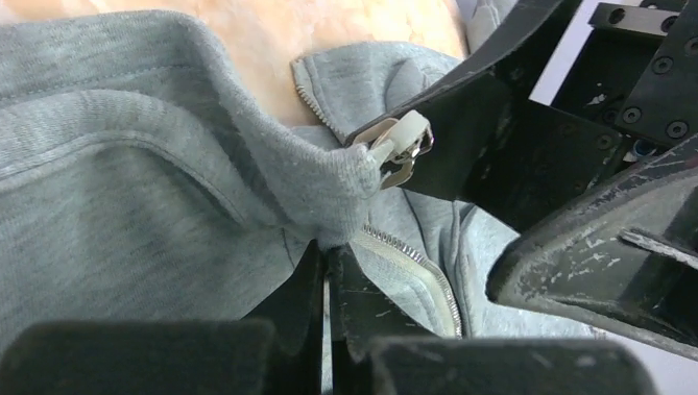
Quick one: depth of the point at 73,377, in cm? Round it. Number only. 3
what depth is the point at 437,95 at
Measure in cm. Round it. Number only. 16
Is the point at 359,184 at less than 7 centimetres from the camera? nope
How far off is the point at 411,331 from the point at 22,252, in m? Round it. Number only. 0.10
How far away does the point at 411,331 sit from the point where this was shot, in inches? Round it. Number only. 3
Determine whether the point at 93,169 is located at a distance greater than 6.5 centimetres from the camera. yep
